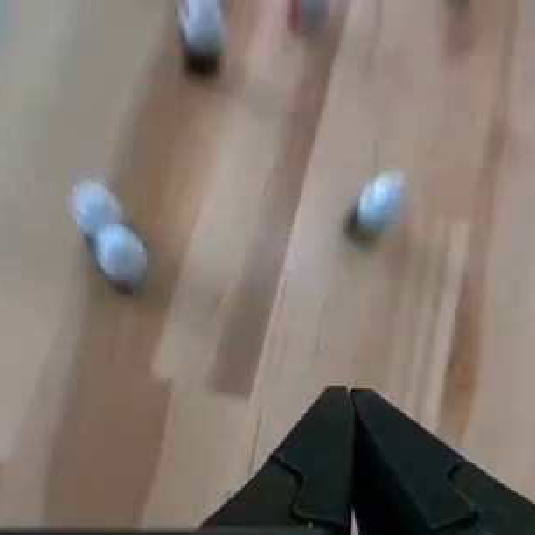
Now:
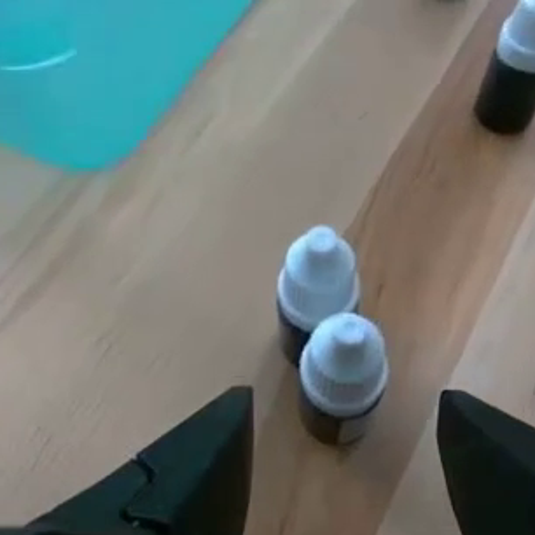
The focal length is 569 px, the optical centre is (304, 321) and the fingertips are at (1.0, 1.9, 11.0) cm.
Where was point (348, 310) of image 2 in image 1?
[116, 222]
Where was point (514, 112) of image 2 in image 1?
[205, 66]
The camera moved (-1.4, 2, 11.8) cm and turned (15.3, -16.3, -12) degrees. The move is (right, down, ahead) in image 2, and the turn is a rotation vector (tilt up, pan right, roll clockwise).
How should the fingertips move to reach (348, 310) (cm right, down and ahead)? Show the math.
Same point in image 1: (116, 222)
Lens distortion: small
Without the rotation = (116, 222) rotated by (-15.3, 16.3, 12) degrees = (293, 358)
Shift in x = 293 - 348 = -55 px
Pixels from centre = 293 - 304 = -11 px
Depth = (focal length * move right - pixels from centre * move ahead) / shift = (569 * (-1.4) - (-11) * 11.8) / (-55) = (-796.6 - (-129.8)) / (-55) = -666.8 / (-55) = 12.1 cm
Right of the camera = (x - centre x) * depth / focal length = (348 - 304) * 12.1 / 569 = 0.9 cm
Down from the camera = (y - centre y) * depth / focal length = (310 - 321) * 12.1 / 569 = -0.2 cm
From the fingertips = (right, down, depth) - fingertips = (0.9, -0.2, 12.1) - (1.0, 1.9, 11.0) = (-0.1, -2.1, 1.1) cm
If I closed now, would that point be between the fingertips? no
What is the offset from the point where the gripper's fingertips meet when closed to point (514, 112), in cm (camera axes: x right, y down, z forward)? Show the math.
Same point in image 1: (205, 66)
Lens distortion: small
Without the rotation = (205, 66) rotated by (-15.3, 16.3, 12) degrees = (405, 235)
Shift in y = 235 - 112 = 123 px
Pixels from centre = 235 - 321 = -86 px
Depth = (focal length * move down - pixels from centre * move ahead) / shift = (569 * 2 - (-86) * 11.8) / 123 = (1138 - (-1014.8)) / 123 = 2152.8 / 123 = 17.5 cm
Right of the camera = (x - centre x) * depth / focal length = (514 - 304) * 17.5 / 569 = 6.5 cm
Down from the camera = (y - centre y) * depth / focal length = (112 - 321) * 17.5 / 569 = -6.4 cm
From the fingertips = (right, down, depth) - fingertips = (6.5, -6.4, 17.5) - (1.0, 1.9, 11.0) = (5.5, -8.3, 6.5) cm
If I closed now, would that point be between the fingertips? no
